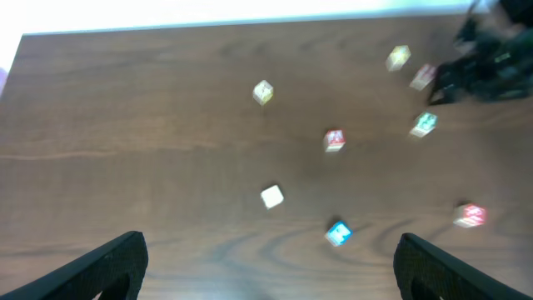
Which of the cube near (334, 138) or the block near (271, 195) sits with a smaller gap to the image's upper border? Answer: the cube
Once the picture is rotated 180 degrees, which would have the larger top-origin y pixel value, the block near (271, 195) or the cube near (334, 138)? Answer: the cube
